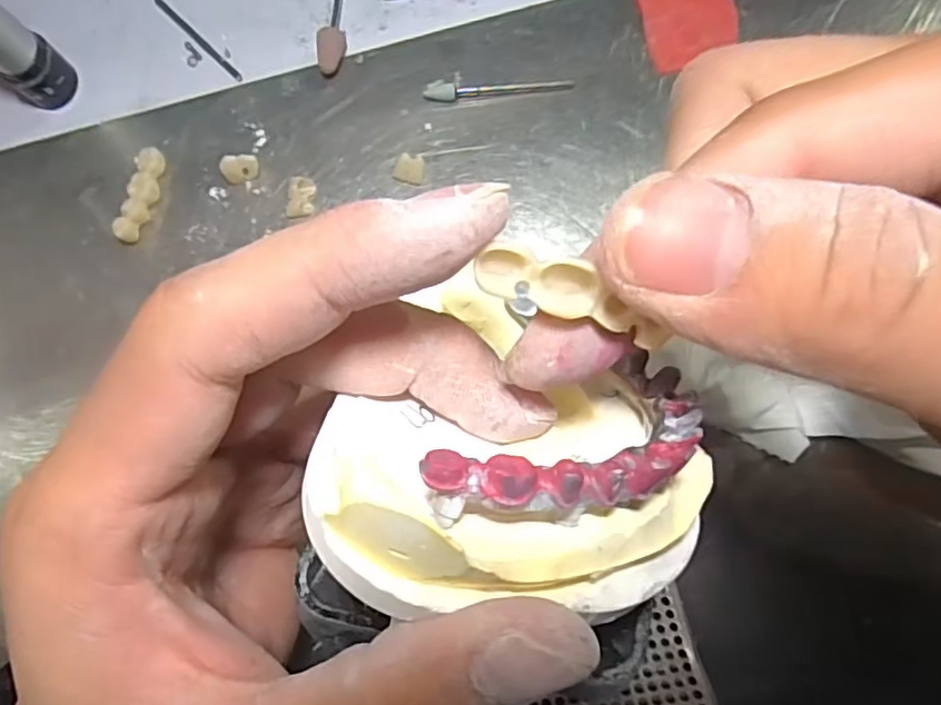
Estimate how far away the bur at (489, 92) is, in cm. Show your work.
Edges: (423, 90), (569, 90)
Real size ~ 4.7 cm
Apparent size = 569 - 423 = 146 px
Focal length ~ 670 px
Depth = focal length * real size / apparent size = 670 * 4.7 / 146 = 21.6 cm
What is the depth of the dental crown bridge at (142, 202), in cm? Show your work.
Edges: (158, 149), (125, 244)
Real size ~ 3.4 cm
Apparent size = sqrt((158 - 125)**2 + (244 - 149)**2) = 101 px
Depth = focal length * real size / apparent size = 670 * 3.4 / 101 = 22.6 cm
